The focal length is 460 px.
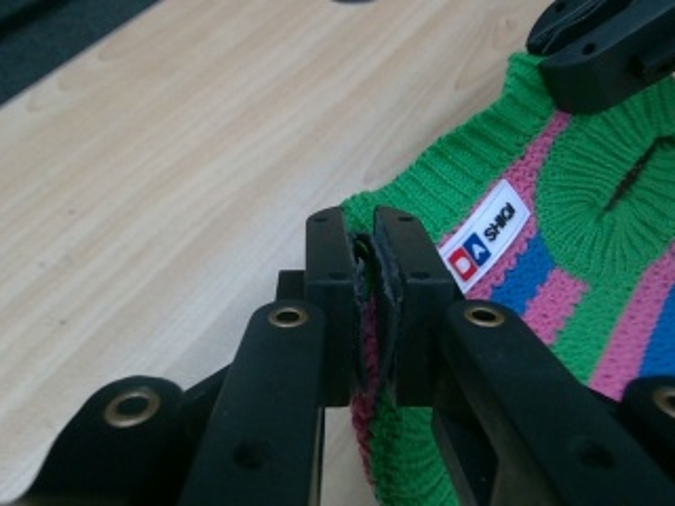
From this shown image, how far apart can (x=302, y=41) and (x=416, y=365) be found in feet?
0.730

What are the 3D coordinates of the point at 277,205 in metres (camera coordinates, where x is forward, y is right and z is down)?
(0.200, -0.026, -0.021)

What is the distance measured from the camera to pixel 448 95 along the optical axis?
0.231 metres

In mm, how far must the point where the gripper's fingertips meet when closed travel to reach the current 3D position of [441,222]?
32

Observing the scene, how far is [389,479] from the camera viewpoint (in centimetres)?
10.3

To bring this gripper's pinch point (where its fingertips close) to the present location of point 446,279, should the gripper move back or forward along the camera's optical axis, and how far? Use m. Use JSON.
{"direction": "back", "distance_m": 0.032}

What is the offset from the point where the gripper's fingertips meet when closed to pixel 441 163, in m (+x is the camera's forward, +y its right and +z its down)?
(0.023, 0.023, -0.028)

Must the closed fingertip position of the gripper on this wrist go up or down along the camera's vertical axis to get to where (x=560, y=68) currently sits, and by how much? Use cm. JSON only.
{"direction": "up", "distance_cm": 4.6}

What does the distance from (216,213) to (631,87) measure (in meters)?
0.153

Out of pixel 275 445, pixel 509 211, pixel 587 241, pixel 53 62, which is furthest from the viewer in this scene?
pixel 53 62

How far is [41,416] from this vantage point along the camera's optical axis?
15.7cm

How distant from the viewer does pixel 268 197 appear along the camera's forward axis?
202 millimetres

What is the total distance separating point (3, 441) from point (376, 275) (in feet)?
0.482

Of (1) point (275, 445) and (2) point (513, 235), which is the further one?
(2) point (513, 235)

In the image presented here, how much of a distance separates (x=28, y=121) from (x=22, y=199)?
51 millimetres

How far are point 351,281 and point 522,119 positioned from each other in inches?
3.41

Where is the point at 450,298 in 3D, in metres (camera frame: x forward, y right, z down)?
(0.080, 0.020, 0.008)

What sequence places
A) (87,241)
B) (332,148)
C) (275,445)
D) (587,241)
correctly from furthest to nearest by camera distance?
(332,148) > (87,241) > (587,241) > (275,445)

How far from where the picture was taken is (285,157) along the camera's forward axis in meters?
0.214

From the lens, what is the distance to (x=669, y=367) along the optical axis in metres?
0.157

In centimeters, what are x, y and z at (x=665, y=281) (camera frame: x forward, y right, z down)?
(17.2, 12.2, 1.1)

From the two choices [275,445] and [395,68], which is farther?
[395,68]

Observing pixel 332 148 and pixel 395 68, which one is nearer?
pixel 332 148

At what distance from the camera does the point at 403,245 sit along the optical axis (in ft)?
0.300

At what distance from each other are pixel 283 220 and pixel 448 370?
0.425 feet

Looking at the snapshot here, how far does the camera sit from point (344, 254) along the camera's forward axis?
0.092 m

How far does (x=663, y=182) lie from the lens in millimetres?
177
